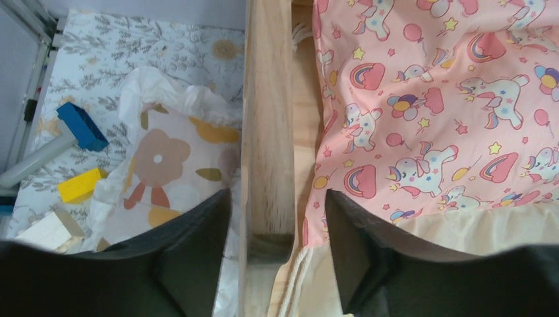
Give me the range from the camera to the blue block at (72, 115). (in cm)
I'd estimate 35.4cm.
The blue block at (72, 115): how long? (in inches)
2.8in.
